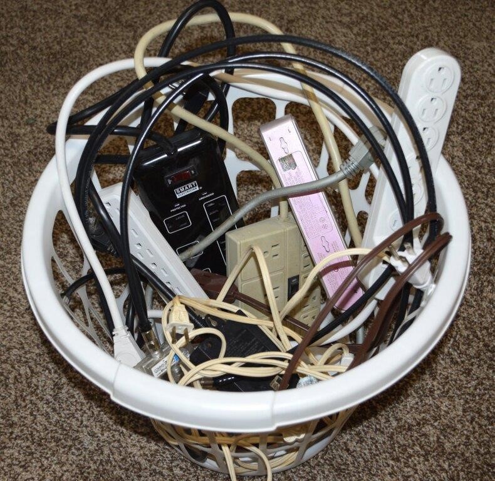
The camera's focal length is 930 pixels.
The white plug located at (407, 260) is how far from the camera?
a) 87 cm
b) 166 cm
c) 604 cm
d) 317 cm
a
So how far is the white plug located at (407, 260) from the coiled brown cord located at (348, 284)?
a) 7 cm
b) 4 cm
a
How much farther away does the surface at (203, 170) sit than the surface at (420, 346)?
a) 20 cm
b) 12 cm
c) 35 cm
a
